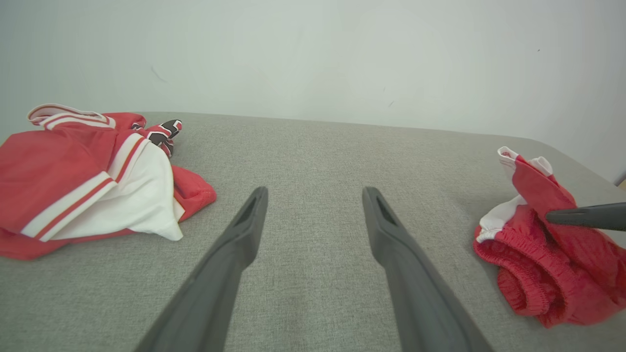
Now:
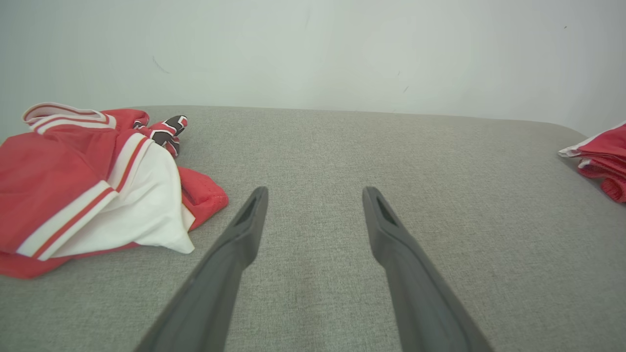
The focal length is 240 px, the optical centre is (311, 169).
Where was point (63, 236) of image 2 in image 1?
[65, 219]
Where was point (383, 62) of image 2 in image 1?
[369, 78]
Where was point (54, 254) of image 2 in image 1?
[54, 236]
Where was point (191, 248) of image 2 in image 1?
[180, 236]
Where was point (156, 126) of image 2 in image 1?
[153, 128]
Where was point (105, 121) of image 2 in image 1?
[106, 122]
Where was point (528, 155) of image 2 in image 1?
[498, 165]
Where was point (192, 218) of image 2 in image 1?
[182, 210]
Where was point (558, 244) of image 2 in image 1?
hidden
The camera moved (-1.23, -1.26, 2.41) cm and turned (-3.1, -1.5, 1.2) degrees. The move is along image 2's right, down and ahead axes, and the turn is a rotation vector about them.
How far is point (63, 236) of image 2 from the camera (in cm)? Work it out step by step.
In image 1: (65, 219)
Lens distortion: too large to triangulate
Depth ≈ 14.4 cm
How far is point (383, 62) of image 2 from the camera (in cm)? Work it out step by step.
In image 1: (369, 78)
Lens distortion: small
Without the rotation = (369, 78) rotated by (3.1, 1.5, -1.2) degrees = (375, 61)
Shift in x = 375 - 383 = -8 px, too small to triangulate
Depth ≈ 54.1 cm
